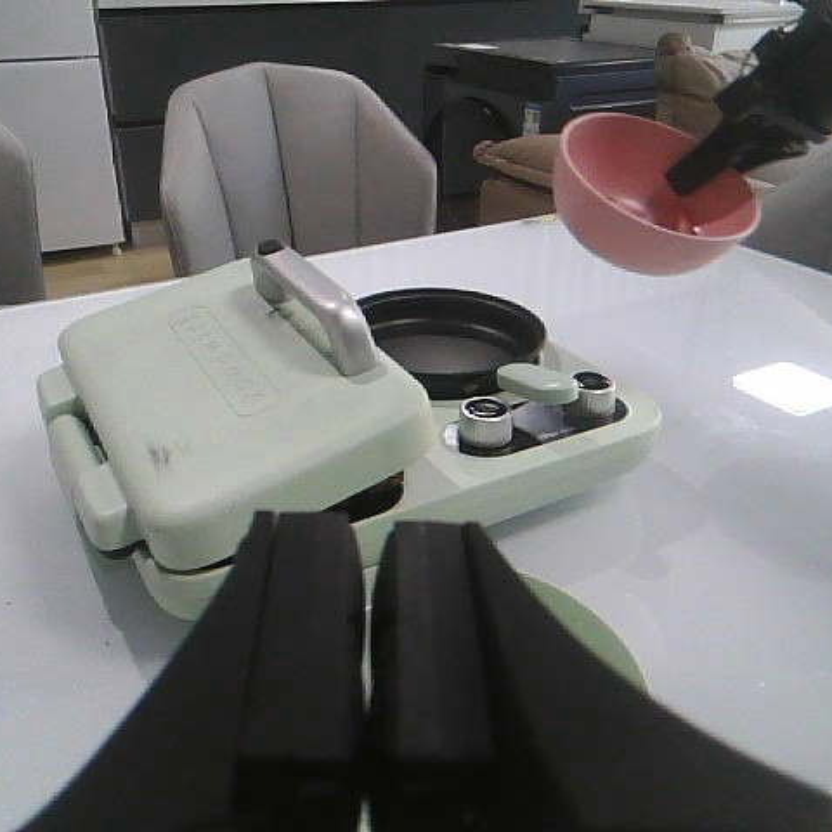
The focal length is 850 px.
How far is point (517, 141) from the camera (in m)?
1.961
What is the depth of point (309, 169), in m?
1.477
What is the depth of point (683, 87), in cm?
184.0
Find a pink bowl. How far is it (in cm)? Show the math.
Location: (685, 238)
Opposite edges: (556, 161), (744, 236)
Size in pixels = √((744 - 556)² + (236 - 161)²) = 202 px
Physical size ≈ 12.6 cm
Depth = focal length · physical size / size in pixels = 850 · 12.6 / 202 = 53.0 cm
